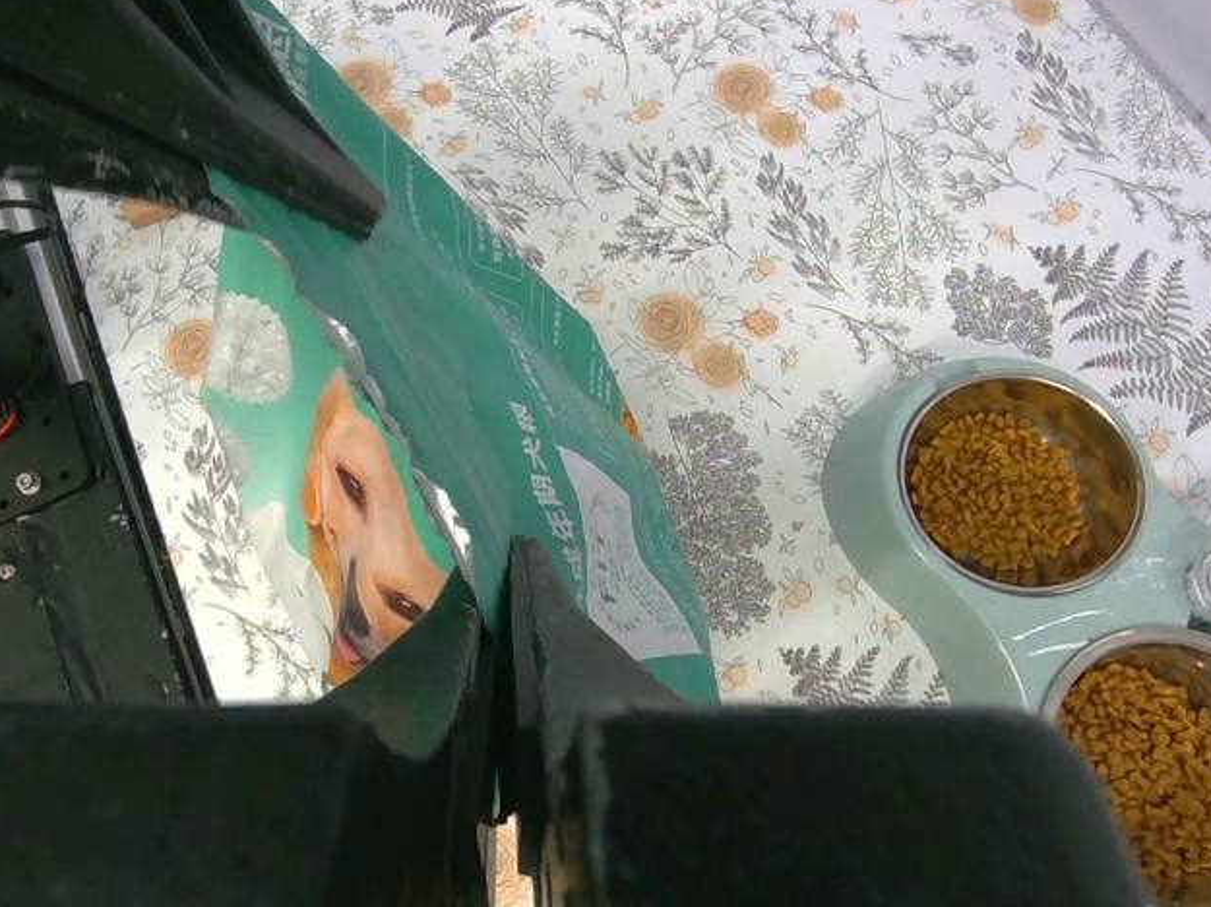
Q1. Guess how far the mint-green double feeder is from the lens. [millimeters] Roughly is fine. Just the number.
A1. 405

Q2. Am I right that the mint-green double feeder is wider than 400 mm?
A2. no

